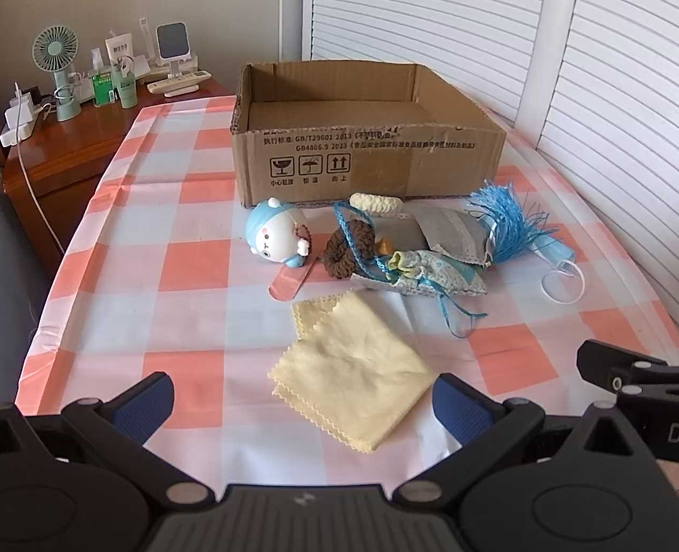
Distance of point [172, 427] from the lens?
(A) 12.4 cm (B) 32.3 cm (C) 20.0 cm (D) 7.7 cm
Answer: (C)
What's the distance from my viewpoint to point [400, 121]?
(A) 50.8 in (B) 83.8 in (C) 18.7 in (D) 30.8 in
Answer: (C)
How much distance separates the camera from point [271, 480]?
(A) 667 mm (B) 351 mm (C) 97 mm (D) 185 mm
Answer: (D)
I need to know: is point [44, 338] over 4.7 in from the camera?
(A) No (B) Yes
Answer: (B)
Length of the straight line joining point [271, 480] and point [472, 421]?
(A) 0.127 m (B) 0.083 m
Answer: (A)
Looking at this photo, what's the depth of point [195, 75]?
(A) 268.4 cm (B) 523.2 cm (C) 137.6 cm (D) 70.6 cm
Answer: (D)
